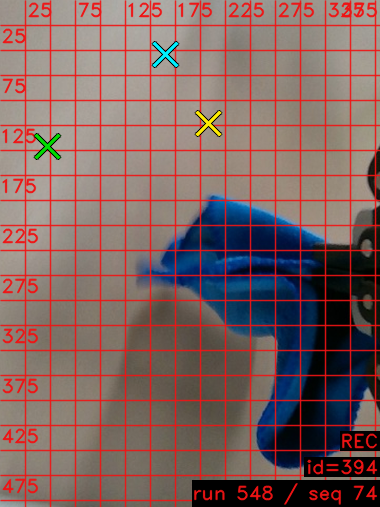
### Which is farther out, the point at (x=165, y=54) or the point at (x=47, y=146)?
point at (x=165, y=54)

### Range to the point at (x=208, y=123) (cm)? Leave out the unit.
57.0

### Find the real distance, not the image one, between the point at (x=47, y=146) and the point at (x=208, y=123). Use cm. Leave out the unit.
23.1

